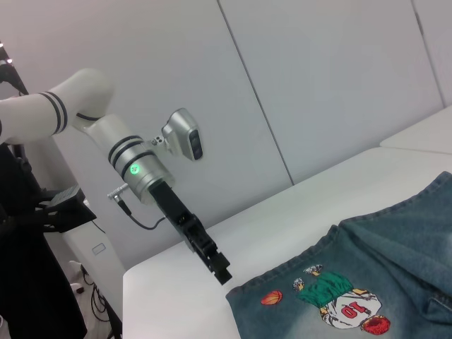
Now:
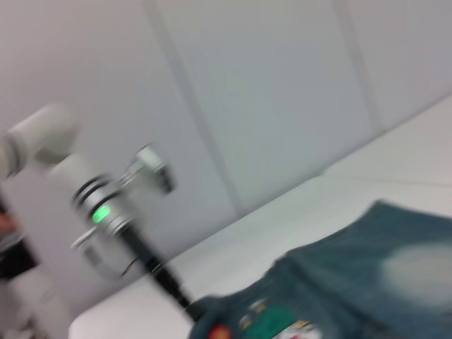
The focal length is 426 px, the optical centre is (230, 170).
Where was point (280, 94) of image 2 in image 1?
[341, 60]
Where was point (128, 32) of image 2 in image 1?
out of view
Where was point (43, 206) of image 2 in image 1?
[98, 162]
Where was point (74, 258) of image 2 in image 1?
[126, 215]
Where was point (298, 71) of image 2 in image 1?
[361, 35]
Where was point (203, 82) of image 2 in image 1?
[261, 44]
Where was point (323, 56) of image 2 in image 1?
[390, 19]
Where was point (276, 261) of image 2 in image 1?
[331, 229]
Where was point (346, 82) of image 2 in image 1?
[413, 49]
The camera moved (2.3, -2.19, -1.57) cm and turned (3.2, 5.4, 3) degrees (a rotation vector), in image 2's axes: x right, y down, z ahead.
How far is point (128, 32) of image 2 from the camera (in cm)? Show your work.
In image 1: out of view, so can't triangulate
Depth ~ 82.8 cm
